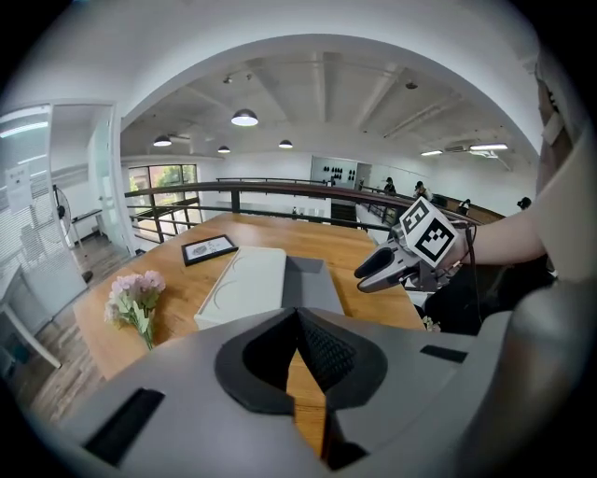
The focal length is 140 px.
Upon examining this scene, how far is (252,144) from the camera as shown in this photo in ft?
16.956

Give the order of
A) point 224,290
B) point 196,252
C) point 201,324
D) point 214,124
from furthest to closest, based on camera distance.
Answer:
1. point 214,124
2. point 196,252
3. point 224,290
4. point 201,324

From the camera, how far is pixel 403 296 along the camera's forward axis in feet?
1.148

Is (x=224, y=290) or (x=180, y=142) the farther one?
(x=180, y=142)

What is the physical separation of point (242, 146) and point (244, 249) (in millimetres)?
6721

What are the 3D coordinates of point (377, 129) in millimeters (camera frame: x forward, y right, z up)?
(4088, 3079, 4188)

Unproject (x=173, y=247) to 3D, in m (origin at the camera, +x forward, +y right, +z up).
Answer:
(0.484, -0.523, -0.036)

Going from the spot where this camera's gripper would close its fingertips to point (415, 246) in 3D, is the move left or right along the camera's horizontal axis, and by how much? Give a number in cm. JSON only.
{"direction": "right", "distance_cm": 16.3}

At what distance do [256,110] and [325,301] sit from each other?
18.587 feet

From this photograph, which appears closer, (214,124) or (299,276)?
(299,276)

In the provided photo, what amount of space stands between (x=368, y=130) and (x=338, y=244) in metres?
6.218

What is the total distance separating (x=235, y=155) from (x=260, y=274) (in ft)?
22.977

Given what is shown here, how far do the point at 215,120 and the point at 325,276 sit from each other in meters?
6.067

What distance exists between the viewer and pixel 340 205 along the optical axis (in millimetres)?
5833

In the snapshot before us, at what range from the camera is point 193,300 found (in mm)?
291

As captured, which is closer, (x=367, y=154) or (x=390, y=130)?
(x=390, y=130)

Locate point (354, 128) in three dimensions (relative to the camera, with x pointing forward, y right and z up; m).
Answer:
(4.361, 2.265, 4.291)

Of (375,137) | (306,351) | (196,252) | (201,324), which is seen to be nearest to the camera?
(306,351)

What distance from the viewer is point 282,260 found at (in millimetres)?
363

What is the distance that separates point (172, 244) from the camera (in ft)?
1.674

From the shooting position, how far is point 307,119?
4.368 m

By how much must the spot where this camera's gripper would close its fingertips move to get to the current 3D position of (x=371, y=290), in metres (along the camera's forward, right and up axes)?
(0.125, 0.132, -0.042)

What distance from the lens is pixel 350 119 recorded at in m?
3.993

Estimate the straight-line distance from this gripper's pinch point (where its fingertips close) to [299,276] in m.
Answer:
0.307

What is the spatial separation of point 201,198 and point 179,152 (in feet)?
8.132

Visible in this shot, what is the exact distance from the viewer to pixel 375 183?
5169 millimetres

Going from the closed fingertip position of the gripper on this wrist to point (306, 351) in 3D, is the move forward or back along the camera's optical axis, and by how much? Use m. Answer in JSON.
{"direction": "back", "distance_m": 0.027}
